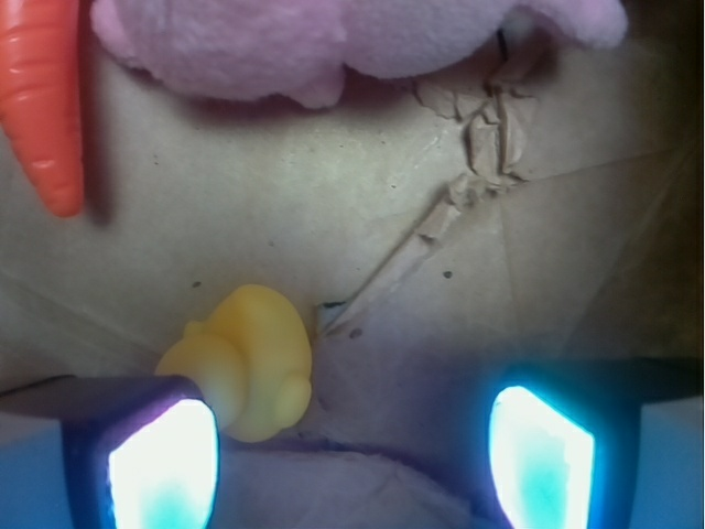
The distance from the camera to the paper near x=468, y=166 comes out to 8.6 cm.
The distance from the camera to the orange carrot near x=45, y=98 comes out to 5.7 cm.
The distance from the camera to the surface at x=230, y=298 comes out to 8.5 cm.
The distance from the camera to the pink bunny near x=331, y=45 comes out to 5.3 cm.
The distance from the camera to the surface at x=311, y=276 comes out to 8.7 cm.
